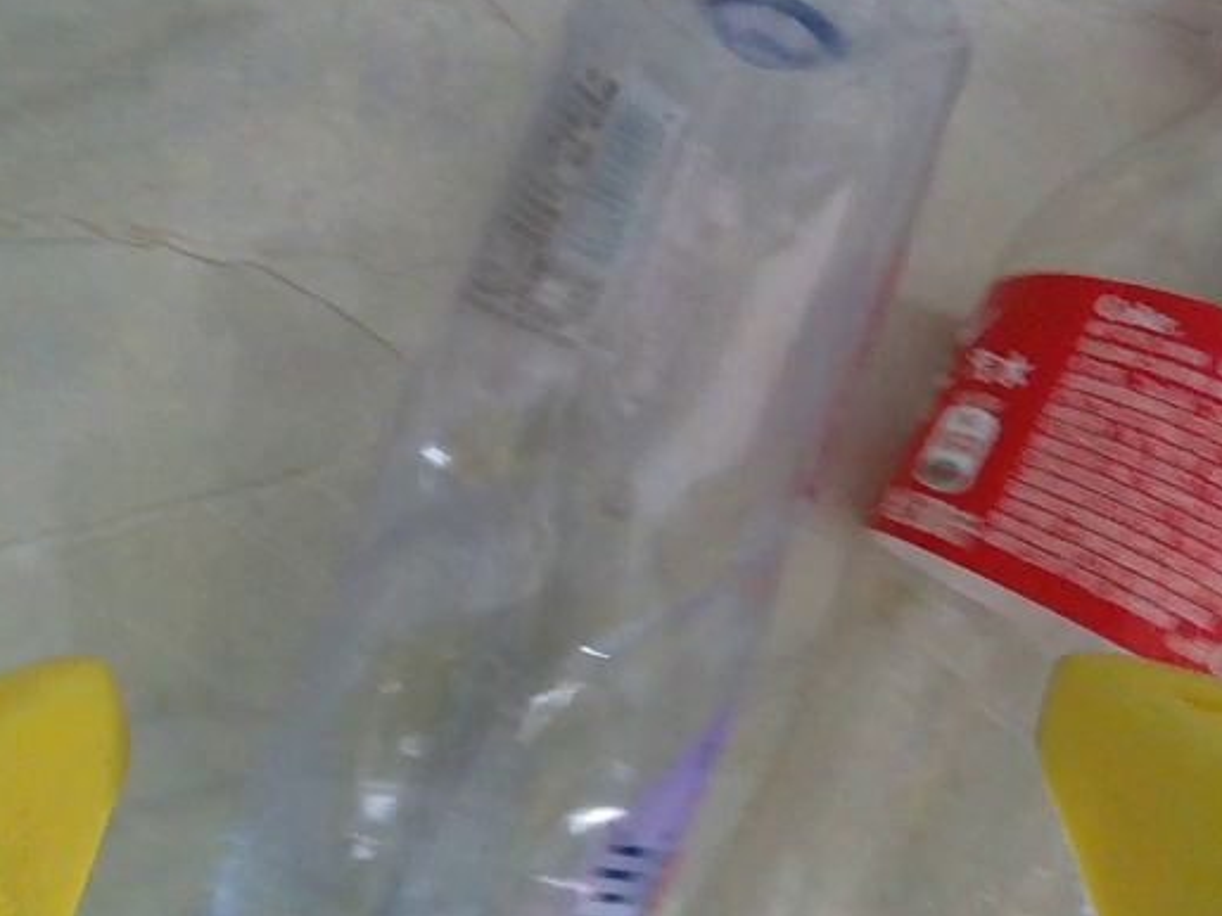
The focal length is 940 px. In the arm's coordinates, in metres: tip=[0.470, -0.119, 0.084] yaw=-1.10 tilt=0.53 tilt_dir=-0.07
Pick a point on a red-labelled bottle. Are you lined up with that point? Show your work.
Red-labelled bottle: at (1159, 473)
Spot straight below the gripper: (468, 570)
Offset right in the image ≈ 0.078 m
Offset up in the image ≈ 0.019 m
Image right, in the arm's axes = (cos(yaw), sin(yaw)) = (cos(-1.10), sin(-1.10)) = (0.454, -0.891)
Image up, in the arm's axes = (-sin(yaw), cos(yaw)) = (0.891, 0.454)
Move = offset right · image right + offset up · image up = 0.078 · (0.454, -0.891) + 0.019 · (0.891, 0.454) = (0.052, -0.061) m
New position = tip + move = (0.470, -0.119) + (0.052, -0.061) = (0.522, -0.180) m
Length of the move = √(0.052² + (-0.061)²) = 0.080 m
Lined up (within 0.02 m)? 0.080 ≥ 0.02, so no
